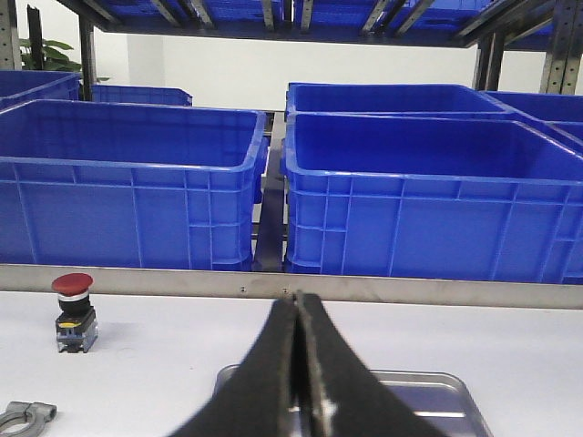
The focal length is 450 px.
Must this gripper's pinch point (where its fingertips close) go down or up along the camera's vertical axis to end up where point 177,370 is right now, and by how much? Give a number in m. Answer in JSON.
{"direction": "down", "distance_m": 0.130}

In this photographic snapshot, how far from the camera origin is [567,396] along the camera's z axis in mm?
434

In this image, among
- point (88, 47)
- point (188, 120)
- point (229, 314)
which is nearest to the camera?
point (229, 314)

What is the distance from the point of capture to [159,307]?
0.565 meters

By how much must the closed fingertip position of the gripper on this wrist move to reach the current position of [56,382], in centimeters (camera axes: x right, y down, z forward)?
(-22.1, 13.2, 30.8)

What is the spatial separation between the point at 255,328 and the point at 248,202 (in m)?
0.157

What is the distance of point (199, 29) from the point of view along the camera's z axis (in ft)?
7.223

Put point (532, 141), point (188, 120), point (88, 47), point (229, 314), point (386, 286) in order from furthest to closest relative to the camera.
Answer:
1. point (88, 47)
2. point (188, 120)
3. point (532, 141)
4. point (386, 286)
5. point (229, 314)

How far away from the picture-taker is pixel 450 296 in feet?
1.942

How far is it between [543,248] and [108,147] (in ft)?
2.374

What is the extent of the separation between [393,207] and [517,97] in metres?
0.732

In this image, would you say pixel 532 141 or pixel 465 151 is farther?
pixel 465 151

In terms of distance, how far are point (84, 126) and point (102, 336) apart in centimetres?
46.3

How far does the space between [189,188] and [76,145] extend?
40.4 cm

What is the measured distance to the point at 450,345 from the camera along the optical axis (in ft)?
1.664

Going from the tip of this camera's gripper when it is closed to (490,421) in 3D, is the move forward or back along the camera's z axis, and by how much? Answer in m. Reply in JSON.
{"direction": "forward", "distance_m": 0.283}

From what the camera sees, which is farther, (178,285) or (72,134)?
(72,134)

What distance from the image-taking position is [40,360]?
0.455 metres

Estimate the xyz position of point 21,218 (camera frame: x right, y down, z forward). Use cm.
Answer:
(-33.7, 1.3, 57.0)

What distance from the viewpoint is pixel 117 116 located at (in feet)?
2.671

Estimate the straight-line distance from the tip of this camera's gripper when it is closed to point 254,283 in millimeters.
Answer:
480

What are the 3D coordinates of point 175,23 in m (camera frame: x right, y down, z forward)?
(-0.526, -0.858, 2.098)

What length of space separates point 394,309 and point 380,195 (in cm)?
15.3

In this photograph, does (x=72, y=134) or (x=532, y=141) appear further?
(x=72, y=134)

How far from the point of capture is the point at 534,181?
0.533 m

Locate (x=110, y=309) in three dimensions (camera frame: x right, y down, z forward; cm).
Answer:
(-21.9, 12.4, 55.6)

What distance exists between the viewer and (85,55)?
2.119 metres
